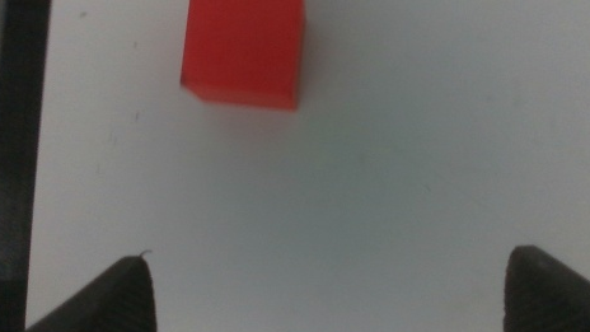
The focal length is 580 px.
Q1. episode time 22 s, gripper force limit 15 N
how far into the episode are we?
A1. We're 22 s into the episode.

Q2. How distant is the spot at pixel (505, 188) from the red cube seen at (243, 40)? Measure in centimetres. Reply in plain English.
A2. Straight line: 15.6 cm.

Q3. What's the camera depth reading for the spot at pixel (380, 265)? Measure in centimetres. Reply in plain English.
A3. Approximately 30.0 cm.

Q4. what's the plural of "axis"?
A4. axes

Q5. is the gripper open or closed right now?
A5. It's open, with the fingertips well apart.

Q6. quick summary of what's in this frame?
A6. A red block sits on a pale, flat surface with a dark strip along the left side and two dark gripper fingertips at the bottom corners.

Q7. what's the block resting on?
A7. It's resting on a whitish flat surface.

